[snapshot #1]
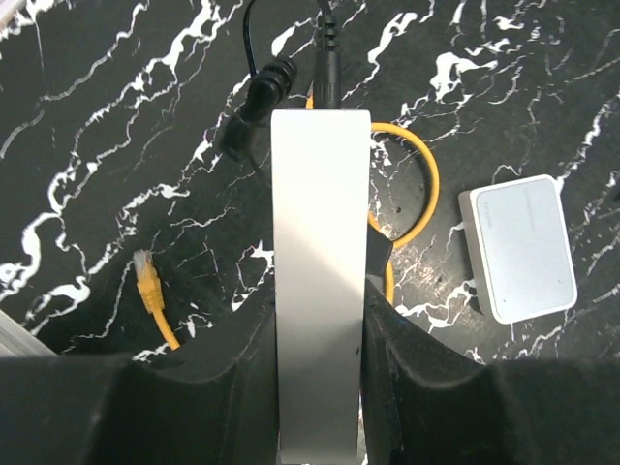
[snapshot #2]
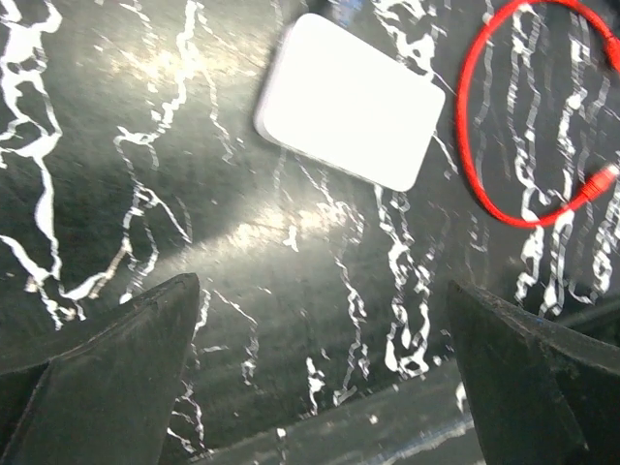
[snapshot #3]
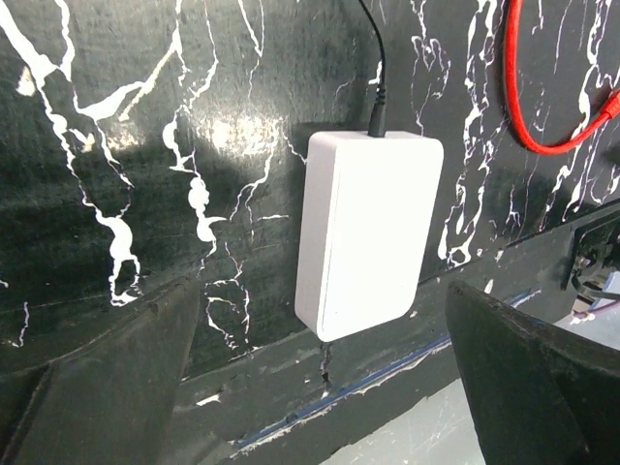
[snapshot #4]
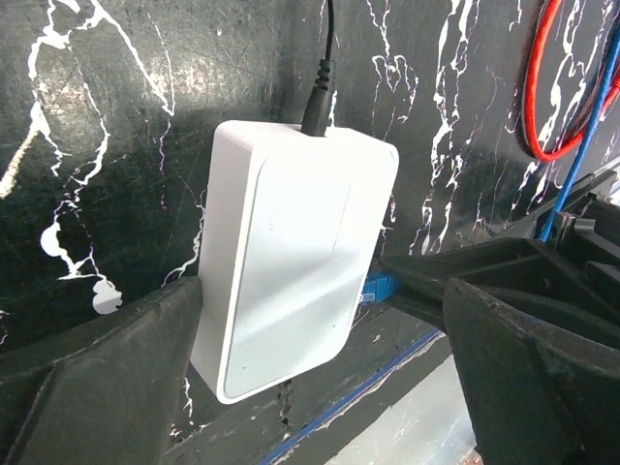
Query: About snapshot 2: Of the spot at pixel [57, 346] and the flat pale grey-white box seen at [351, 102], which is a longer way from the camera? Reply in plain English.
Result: That's the flat pale grey-white box seen at [351, 102].
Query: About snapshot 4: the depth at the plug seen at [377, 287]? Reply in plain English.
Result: I'd estimate 20.7 centimetres.
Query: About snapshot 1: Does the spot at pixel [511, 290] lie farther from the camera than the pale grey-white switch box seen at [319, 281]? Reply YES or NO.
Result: YES
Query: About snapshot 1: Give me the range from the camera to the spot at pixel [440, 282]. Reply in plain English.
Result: It's roughly 32.3 centimetres from the lens.
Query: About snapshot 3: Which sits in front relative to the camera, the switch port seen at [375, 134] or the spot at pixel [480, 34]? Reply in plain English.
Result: the switch port seen at [375, 134]
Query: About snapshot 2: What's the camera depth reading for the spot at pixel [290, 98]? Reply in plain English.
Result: It's 22.2 centimetres away.
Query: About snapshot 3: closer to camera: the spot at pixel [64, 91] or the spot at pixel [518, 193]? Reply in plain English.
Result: The spot at pixel [64, 91].
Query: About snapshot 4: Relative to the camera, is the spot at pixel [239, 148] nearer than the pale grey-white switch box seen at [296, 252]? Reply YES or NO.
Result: YES
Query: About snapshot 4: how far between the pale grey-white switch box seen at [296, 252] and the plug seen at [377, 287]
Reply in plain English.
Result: Straight line: 7.7 centimetres.
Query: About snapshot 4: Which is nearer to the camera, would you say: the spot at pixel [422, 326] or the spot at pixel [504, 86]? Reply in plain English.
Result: Closer: the spot at pixel [504, 86]
